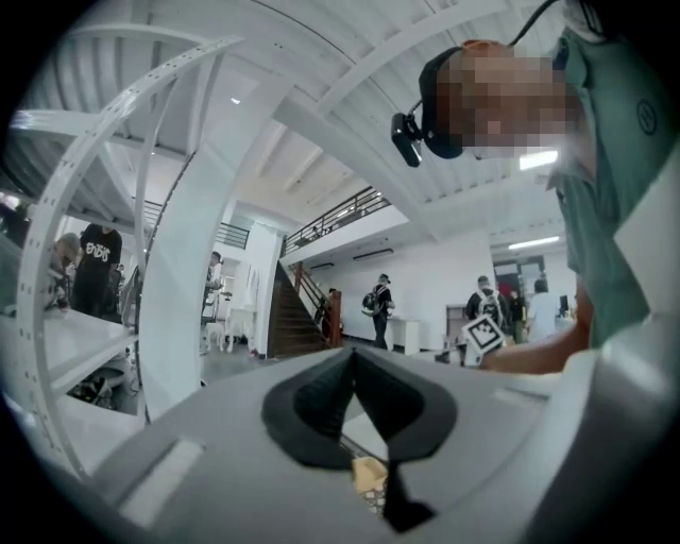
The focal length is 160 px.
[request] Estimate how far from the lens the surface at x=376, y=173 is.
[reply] 169 centimetres
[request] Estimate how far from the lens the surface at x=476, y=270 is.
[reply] 286 centimetres
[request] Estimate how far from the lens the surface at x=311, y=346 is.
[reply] 311 centimetres
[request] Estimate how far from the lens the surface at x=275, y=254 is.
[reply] 276 centimetres
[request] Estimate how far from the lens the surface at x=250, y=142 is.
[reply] 64 centimetres
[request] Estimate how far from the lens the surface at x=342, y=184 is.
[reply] 666 centimetres
